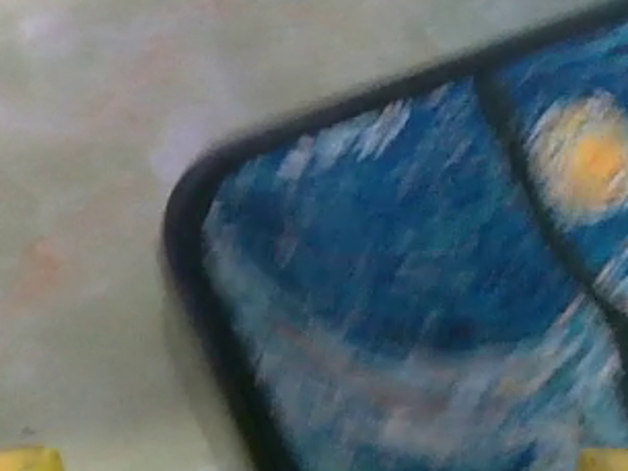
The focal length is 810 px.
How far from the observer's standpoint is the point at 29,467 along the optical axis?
0.275ft

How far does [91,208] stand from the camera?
0.182 m

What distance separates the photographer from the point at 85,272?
178mm

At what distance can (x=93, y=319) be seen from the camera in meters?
0.177

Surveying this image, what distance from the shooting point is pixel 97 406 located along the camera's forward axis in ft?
0.566

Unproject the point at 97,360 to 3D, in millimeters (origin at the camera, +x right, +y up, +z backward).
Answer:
(-46, -27, -175)

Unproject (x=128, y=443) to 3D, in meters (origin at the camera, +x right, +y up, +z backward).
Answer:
(-0.039, -0.043, -0.172)

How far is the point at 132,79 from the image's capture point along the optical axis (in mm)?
191

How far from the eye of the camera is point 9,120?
0.599ft

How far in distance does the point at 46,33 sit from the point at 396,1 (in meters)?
0.090

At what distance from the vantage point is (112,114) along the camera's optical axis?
0.188 meters

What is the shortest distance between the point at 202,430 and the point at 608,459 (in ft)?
0.365

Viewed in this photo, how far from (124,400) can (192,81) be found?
0.249 ft

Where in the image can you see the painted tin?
(534, 373)
